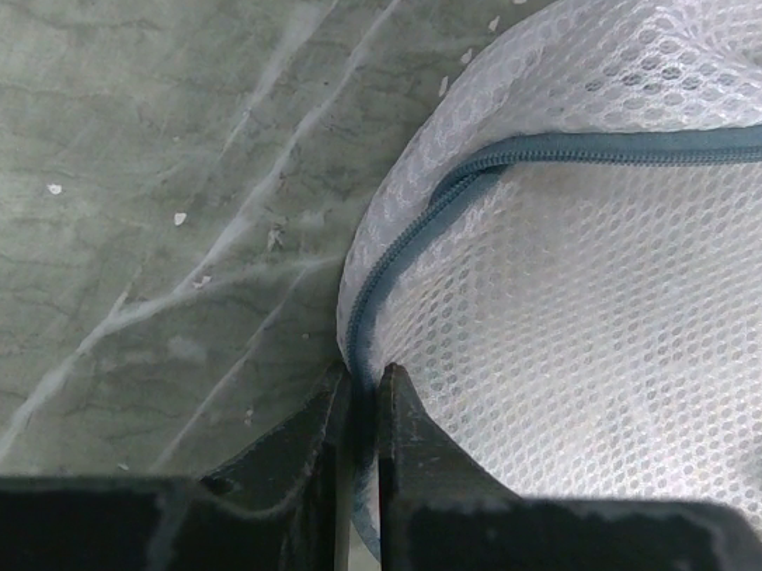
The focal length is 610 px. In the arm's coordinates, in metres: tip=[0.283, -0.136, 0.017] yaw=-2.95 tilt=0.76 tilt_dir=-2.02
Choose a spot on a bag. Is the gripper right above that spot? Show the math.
Bag: pixel (649, 234)
Spot straight below the gripper: (358, 362)
Offset right in the picture ≈ 0.063 m
Offset up in the picture ≈ 0.034 m
Picture right, in the arm's axes = (cos(yaw), sin(yaw)) = (cos(-2.95), sin(-2.95)) = (-0.982, -0.190)
Picture up, in the arm's axes = (-sin(yaw), cos(yaw)) = (0.190, -0.982)
Move = offset right × picture right + offset up × picture up = 0.063 × (-0.982, -0.190) + 0.034 × (0.190, -0.982) = (-0.055, -0.045) m
New position = tip + move = (0.283, -0.136) + (-0.055, -0.045) = (0.228, -0.181) m
Distance to move = √((-0.055)² + (-0.045)²) = 0.071 m
Lined up (within 0.02 m)? 0.071 ≥ 0.02, so no
